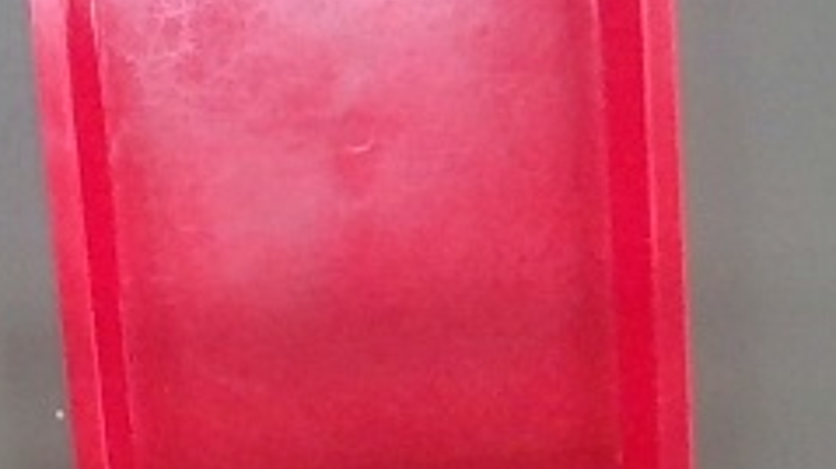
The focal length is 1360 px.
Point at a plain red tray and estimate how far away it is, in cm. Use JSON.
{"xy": [358, 33], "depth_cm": 58.3}
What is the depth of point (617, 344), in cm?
60.1
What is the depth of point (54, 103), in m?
0.559
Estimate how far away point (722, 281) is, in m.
0.601
